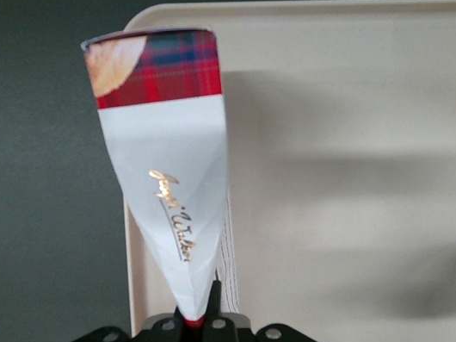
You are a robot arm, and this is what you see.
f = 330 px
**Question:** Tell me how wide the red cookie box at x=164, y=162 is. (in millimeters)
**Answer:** ~38 millimeters

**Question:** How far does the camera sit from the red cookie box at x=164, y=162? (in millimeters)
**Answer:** ~114 millimeters

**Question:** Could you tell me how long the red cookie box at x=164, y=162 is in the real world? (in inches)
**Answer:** ~3.6 inches

